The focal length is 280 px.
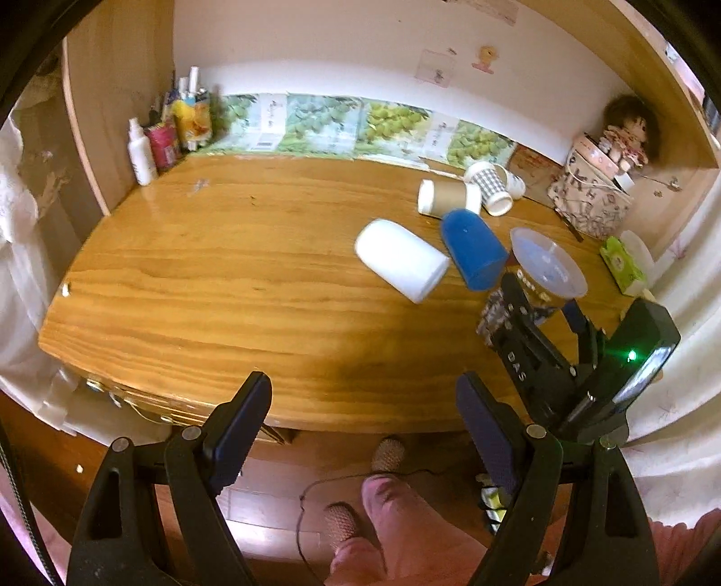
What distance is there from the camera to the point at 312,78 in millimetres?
415

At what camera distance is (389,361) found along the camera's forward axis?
265mm

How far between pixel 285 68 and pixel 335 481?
1.13m

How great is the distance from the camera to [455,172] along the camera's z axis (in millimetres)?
530

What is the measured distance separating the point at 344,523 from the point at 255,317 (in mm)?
791

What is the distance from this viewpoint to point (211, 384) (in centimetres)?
22.0

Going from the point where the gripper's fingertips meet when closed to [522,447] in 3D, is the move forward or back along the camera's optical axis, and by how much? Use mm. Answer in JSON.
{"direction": "back", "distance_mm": 66}

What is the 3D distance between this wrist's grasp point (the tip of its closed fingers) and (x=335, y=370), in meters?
0.13

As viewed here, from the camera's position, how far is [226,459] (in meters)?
0.07

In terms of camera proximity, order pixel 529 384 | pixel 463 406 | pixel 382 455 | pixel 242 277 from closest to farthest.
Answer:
1. pixel 463 406
2. pixel 529 384
3. pixel 242 277
4. pixel 382 455

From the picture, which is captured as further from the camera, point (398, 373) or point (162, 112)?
point (162, 112)

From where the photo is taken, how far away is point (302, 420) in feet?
0.73

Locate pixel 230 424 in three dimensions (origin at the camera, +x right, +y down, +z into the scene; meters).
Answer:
(-0.043, 0.040, 0.077)

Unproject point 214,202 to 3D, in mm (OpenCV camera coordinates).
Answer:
(-221, -149, 357)

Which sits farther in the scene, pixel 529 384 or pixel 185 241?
pixel 185 241

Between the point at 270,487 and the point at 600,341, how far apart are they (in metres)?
0.95

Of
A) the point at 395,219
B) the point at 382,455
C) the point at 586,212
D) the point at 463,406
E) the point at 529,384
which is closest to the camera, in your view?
the point at 463,406

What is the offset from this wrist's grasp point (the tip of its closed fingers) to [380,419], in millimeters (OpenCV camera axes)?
(17, 70, 101)

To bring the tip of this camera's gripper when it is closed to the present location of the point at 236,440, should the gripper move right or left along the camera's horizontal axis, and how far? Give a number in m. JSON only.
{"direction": "left", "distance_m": 0.041}

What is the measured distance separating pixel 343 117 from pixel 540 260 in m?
0.49

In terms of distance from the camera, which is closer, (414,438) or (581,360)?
(581,360)

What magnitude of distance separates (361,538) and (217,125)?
1.18 meters

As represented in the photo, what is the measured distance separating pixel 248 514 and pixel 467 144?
1239 mm

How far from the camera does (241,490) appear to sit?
0.71m

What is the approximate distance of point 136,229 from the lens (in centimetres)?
30.5

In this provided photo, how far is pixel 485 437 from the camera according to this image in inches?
3.19

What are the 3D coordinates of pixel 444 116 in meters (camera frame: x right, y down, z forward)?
(0.178, -0.396, 0.480)
